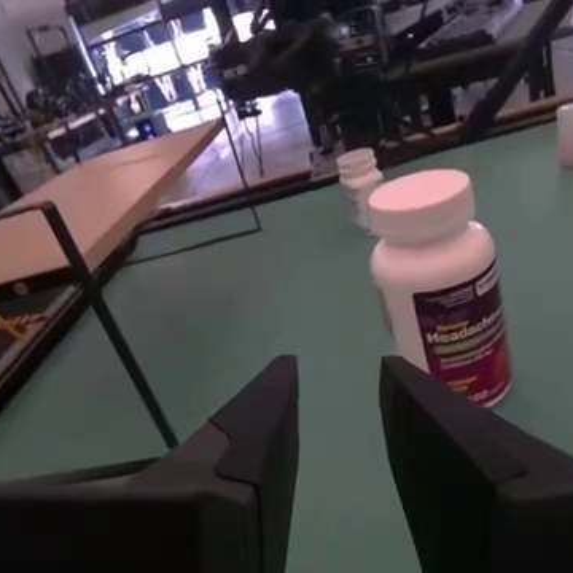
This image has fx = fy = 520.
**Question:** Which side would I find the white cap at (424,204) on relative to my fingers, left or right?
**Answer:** From what I can see, right.

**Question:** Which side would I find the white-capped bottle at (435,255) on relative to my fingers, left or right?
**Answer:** From what I can see, right.

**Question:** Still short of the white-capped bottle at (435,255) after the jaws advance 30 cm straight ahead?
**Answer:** No.

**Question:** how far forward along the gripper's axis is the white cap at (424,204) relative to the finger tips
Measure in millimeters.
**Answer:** Close to 150 mm.

